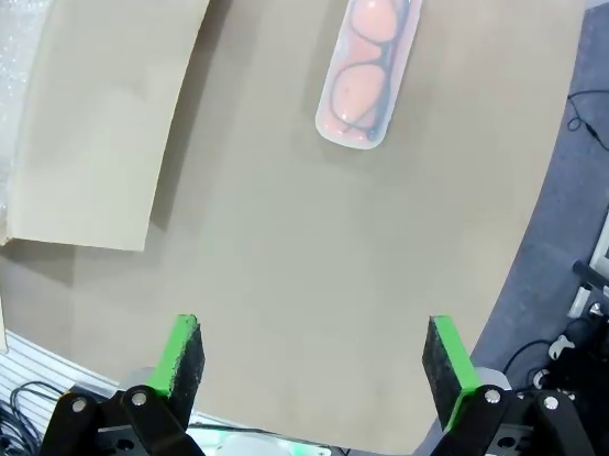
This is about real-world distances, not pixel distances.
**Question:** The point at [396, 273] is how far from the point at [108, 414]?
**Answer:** 31.6 cm

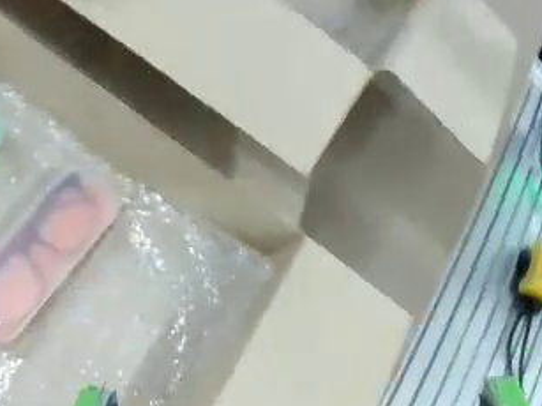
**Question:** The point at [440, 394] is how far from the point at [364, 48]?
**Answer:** 45.1 cm

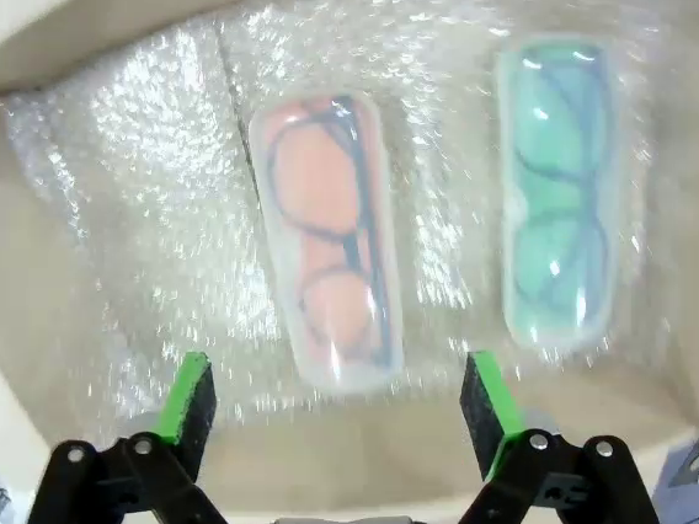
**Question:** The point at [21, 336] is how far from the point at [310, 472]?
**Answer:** 17.5 cm

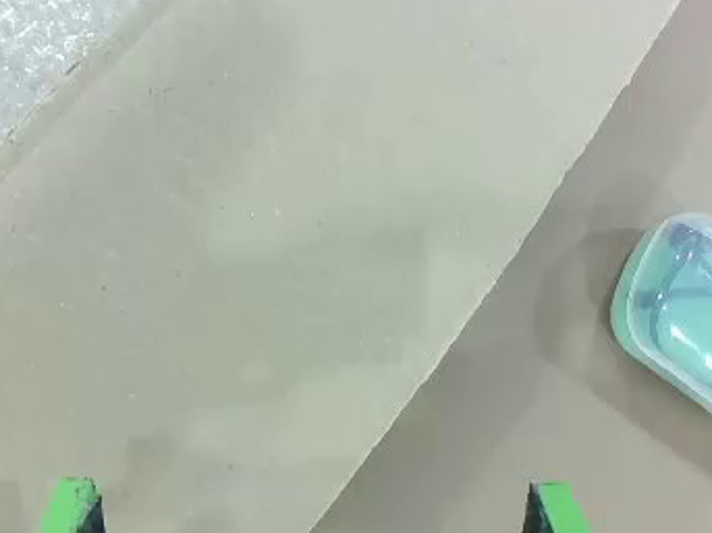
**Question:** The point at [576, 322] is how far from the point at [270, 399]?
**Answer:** 12.8 cm

